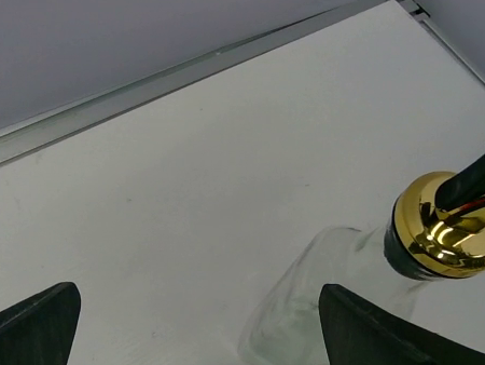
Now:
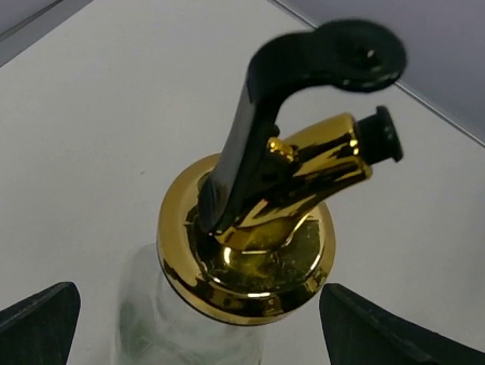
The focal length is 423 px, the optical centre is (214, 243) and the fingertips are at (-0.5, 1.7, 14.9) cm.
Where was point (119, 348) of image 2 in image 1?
[258, 317]
